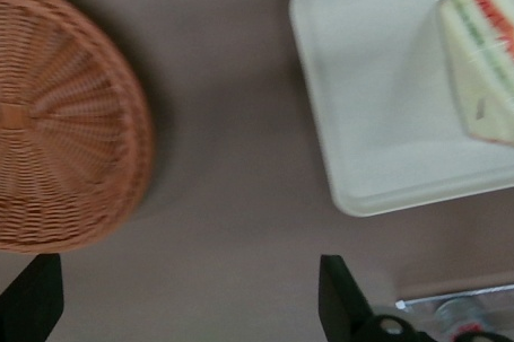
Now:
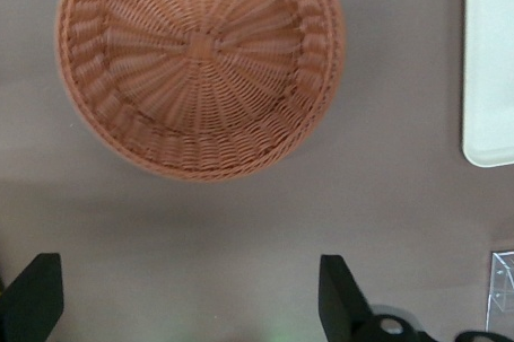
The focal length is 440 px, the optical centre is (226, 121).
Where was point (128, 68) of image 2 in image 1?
out of view
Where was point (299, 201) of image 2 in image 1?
[171, 258]
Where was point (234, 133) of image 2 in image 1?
[77, 198]
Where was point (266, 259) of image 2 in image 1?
[152, 314]
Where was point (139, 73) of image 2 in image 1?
out of view
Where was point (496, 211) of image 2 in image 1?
[394, 258]
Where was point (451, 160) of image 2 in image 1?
[328, 209]
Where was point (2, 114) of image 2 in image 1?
out of view
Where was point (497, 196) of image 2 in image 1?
[391, 243]
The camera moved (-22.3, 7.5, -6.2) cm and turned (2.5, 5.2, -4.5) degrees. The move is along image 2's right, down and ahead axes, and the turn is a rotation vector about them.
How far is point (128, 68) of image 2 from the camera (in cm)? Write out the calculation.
Match in image 1: out of view, so can't triangulate
Depth by eye: about 49.6 cm
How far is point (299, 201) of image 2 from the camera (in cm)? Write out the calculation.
Match in image 1: (171, 258)
Lens distortion: small
With the camera's turn undone = (171, 258) rotated by (-2.5, -5.2, 4.5) degrees = (117, 275)
Disparity in x = 117 - 299 = -182 px
Pixels from centre = 117 - 226 = -109 px
Depth = (focal length * move right - pixels from centre * move ahead) / disparity = (440 * (-22.3) - (-109) * (-6.2)) / (-182) = (-9812 - 675.8) / (-182) = -10487.8 / (-182) = 57.6 cm
